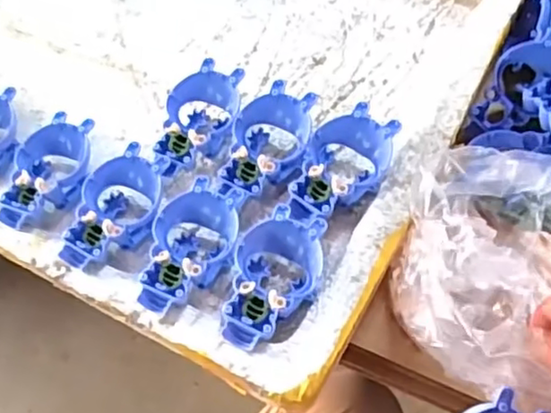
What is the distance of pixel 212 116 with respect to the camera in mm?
544

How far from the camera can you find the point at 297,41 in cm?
58.7

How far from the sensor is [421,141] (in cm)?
49.9

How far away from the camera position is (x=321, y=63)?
1.873 ft

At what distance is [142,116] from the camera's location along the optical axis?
1.804ft

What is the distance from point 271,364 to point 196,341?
53mm

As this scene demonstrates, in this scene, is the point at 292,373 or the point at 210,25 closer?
the point at 292,373

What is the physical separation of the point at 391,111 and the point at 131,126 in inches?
8.70

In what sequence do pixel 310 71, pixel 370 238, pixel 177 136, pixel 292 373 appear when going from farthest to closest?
pixel 310 71, pixel 177 136, pixel 370 238, pixel 292 373

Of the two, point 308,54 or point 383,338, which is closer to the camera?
point 383,338

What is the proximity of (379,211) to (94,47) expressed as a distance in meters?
0.322

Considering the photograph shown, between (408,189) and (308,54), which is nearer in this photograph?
(408,189)

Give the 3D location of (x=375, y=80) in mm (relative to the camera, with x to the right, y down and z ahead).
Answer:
(86, -109, 559)

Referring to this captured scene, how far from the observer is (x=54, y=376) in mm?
931

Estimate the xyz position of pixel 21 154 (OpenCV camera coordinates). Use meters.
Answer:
(-0.206, -0.042, 0.508)

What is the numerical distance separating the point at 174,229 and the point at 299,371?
14.8 centimetres

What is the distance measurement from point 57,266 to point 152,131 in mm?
147

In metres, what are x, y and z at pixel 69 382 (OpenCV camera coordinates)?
(-0.304, 0.260, 0.925)

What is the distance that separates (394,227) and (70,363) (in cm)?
65.4

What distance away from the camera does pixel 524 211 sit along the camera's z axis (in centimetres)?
49.4

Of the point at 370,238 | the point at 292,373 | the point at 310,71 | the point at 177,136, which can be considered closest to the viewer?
the point at 292,373

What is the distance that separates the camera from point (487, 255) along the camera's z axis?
45.9 centimetres

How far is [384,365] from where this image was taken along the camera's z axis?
1.505 feet
